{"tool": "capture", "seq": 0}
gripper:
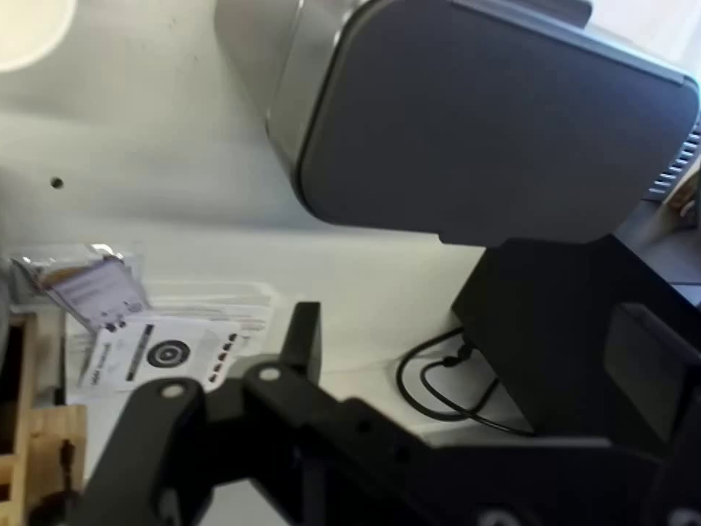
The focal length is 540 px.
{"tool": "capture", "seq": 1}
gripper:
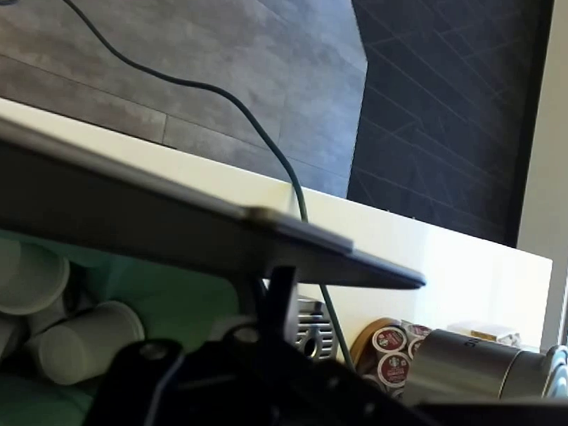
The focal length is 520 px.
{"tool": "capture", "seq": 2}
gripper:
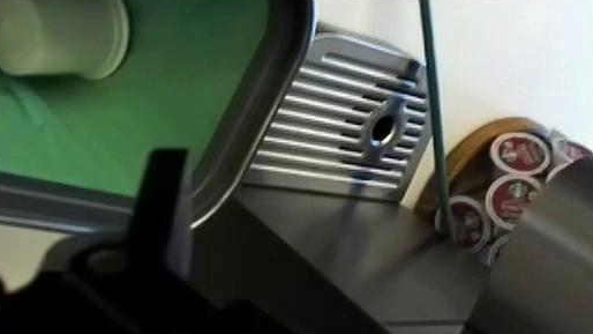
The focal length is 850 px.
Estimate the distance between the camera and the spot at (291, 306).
~19.8 inches
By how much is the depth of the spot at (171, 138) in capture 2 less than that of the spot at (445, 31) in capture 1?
94.7 inches
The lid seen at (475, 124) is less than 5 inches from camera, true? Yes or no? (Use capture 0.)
no
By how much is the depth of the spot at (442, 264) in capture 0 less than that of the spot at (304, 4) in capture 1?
48.5 inches
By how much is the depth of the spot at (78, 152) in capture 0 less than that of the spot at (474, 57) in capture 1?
103.2 inches
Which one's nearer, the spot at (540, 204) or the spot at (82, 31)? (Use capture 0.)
the spot at (540, 204)
